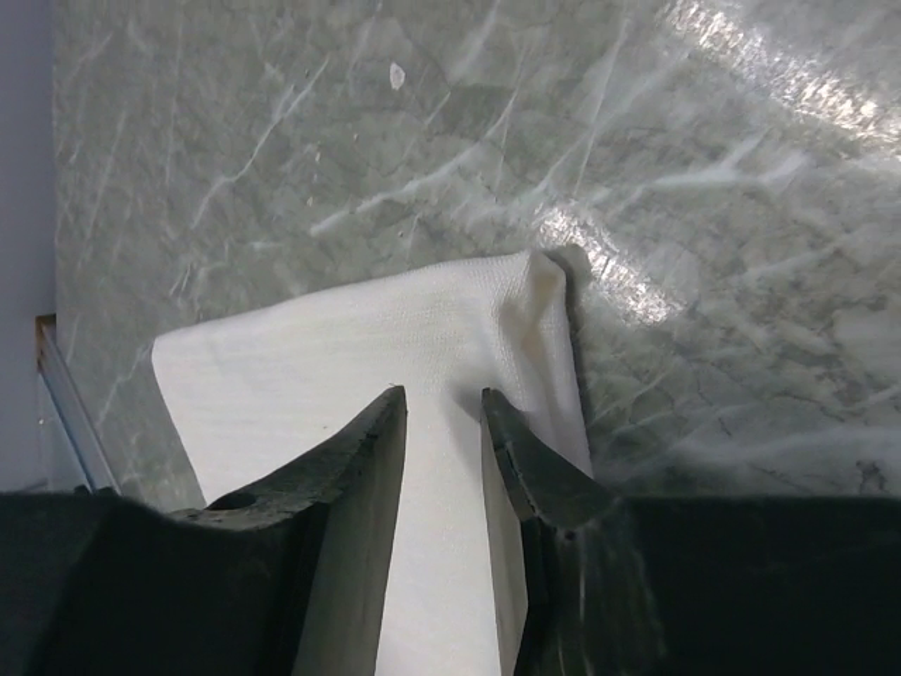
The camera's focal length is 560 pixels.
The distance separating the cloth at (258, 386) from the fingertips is 121mm.
